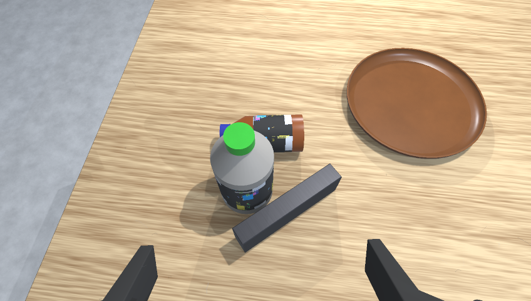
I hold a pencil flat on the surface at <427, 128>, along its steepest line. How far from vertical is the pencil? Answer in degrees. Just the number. 90
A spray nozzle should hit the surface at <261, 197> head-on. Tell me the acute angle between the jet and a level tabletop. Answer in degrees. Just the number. 0
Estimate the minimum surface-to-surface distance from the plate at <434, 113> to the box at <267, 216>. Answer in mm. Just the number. 85
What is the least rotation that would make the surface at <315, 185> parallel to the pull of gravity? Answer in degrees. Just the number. 90
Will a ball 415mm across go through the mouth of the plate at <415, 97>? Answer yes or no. No.
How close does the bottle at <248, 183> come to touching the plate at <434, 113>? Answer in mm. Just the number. 146
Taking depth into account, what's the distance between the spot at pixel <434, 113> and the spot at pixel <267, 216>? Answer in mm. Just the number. 302
